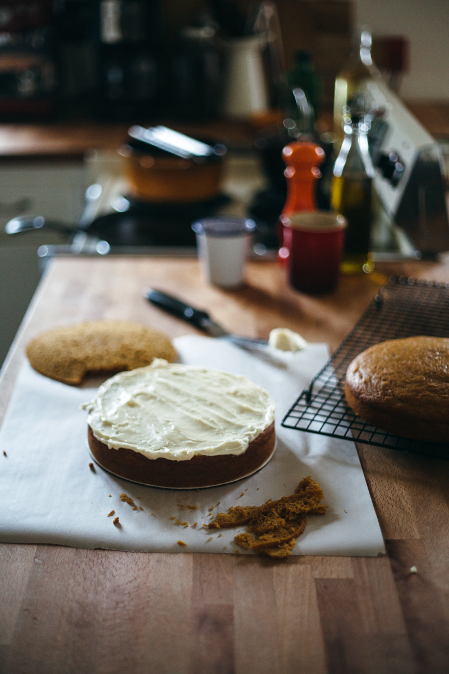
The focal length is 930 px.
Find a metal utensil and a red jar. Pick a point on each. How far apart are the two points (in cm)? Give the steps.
Metal utensil: pixel (199, 319), depth ≈ 124.9 cm
Red jar: pixel (313, 249), depth ≈ 130.1 cm
Difference in the image plane ≈ 18.6 cm
Depth difference = 130.1 − 124.9 = 5.2 cm
Distance = √(difference in the image plane² + depth difference²) = √(18.6² + 5.2²) = 19.3 cm
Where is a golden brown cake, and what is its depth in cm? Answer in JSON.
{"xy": [181, 425], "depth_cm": 99.8}
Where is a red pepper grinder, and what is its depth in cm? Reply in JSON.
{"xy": [300, 181], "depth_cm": 139.7}
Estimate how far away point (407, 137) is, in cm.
134.0
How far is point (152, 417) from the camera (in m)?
1.008
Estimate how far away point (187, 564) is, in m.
0.898
